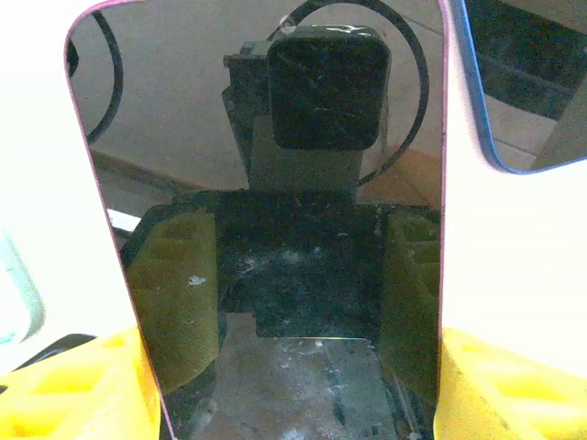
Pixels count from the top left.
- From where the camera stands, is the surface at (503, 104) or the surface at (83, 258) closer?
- The surface at (503, 104)
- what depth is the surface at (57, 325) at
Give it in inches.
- ~6 inches
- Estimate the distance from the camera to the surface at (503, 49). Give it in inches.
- ~4 inches
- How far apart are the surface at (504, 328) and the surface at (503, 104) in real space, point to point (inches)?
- ~3 inches
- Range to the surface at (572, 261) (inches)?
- ~5 inches
